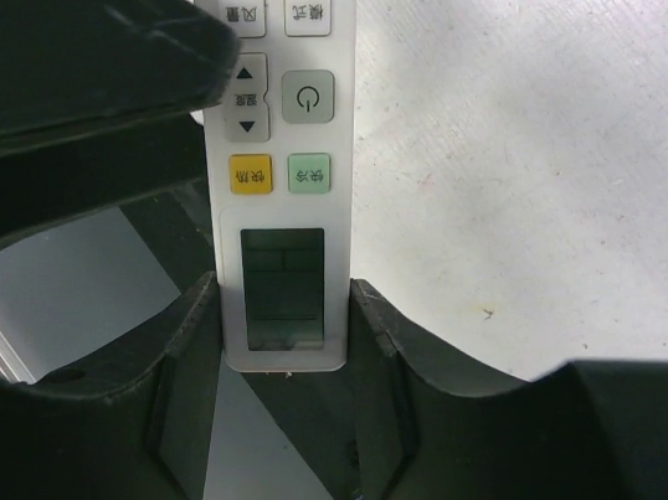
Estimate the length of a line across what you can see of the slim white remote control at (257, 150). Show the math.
Actual size ≈ 3.4 cm
Edge pixels: (207, 150), (352, 150)
Size in the image = 352 - 207 = 145 px
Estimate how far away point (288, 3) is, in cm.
10.2
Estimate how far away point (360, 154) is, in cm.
34.1
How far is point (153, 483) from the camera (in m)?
0.068
